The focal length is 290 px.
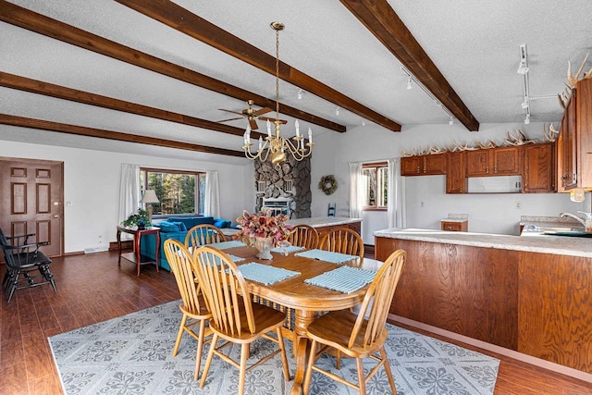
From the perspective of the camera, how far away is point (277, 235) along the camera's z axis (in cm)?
224

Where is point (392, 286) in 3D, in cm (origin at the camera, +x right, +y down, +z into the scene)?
(54, 50, 165)

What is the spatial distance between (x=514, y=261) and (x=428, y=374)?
3.57 ft

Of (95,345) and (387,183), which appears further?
(387,183)

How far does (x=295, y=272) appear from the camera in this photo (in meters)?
2.01

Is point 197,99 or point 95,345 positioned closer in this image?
point 95,345

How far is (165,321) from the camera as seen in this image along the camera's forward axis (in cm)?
291

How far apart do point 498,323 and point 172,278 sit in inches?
158

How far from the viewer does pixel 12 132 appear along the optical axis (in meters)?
5.02

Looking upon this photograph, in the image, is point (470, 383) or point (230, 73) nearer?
point (470, 383)

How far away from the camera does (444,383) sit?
197 centimetres

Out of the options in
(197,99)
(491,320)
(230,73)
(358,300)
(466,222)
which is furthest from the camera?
(466,222)

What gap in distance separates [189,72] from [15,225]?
478 centimetres

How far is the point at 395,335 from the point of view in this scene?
2.64 meters

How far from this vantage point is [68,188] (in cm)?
597

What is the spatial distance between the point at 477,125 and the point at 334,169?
3226mm

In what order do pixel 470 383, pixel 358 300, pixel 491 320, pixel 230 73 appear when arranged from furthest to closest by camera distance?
pixel 230 73, pixel 491 320, pixel 470 383, pixel 358 300

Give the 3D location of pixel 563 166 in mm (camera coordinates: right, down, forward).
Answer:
(2569, -302, 2818)

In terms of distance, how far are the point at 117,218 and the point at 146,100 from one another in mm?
3453

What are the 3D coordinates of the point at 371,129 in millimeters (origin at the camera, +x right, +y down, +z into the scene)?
(1734, -1553, 6758)

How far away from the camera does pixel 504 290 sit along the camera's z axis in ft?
7.64

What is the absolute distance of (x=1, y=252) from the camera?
5.24 metres

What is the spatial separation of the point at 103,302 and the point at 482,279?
3940 mm
